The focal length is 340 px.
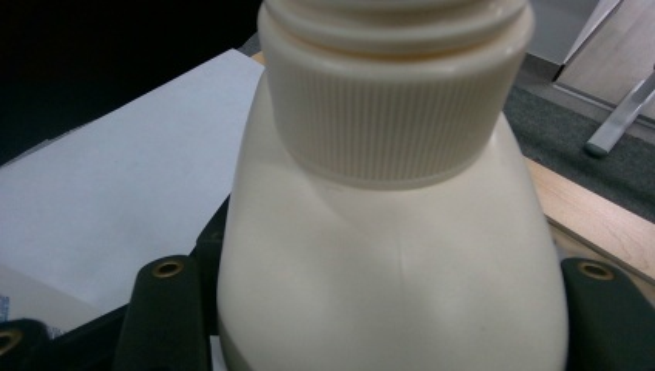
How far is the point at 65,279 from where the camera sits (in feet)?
0.800

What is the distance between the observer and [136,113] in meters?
0.351

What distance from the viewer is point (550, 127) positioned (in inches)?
48.30

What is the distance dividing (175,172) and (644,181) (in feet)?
4.555

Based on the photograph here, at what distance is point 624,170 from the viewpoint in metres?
1.097

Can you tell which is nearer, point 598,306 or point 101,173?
point 598,306

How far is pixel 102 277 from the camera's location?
0.798 feet

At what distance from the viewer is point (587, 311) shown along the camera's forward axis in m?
0.063

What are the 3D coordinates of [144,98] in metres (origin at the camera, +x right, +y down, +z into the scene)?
(-0.200, -0.097, 0.367)

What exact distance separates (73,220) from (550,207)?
1.309ft

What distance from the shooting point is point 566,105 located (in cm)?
129.0

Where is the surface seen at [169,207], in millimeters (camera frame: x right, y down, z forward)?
(-131, 18, 278)

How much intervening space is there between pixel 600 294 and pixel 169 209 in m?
0.280

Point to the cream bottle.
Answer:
(394,232)

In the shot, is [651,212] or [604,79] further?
[604,79]

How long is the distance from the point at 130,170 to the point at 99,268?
95 mm

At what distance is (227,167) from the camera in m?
0.302

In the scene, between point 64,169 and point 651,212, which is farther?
point 651,212
